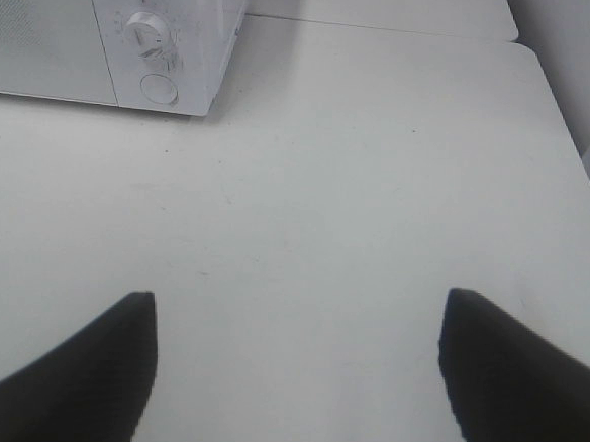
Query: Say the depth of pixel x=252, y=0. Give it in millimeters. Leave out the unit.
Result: 710
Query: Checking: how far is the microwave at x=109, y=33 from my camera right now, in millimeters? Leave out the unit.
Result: 456
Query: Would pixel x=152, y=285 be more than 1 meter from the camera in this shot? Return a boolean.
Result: false
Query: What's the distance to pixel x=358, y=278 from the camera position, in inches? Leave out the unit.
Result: 16.5
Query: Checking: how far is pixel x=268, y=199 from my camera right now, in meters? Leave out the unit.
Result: 0.469
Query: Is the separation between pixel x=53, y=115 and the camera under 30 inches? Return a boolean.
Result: true
